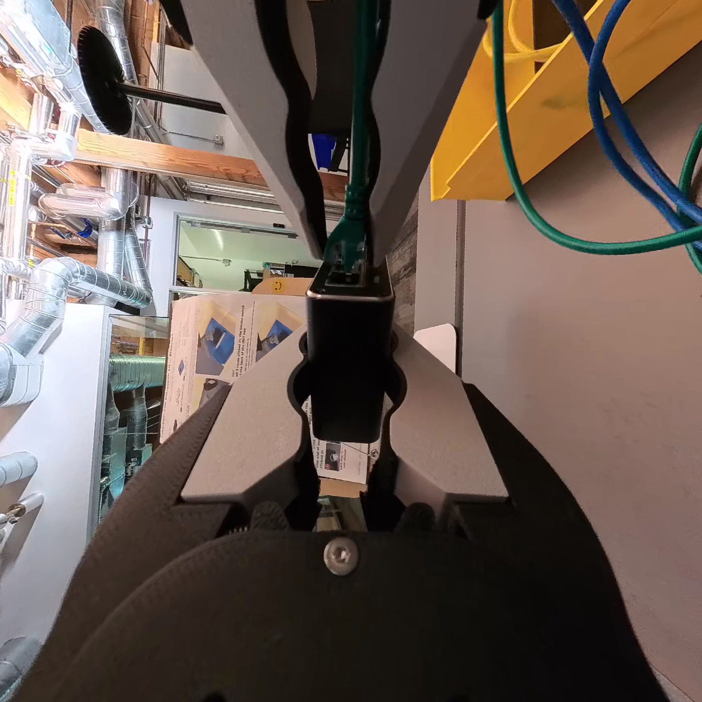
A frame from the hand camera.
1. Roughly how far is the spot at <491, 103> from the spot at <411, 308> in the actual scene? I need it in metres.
1.990 metres
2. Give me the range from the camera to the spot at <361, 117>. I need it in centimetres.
8.7 centimetres
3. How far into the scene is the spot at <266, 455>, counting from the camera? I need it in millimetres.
72 millimetres
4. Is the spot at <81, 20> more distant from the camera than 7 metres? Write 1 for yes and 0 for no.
0
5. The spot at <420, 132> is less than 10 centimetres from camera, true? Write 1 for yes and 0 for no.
1
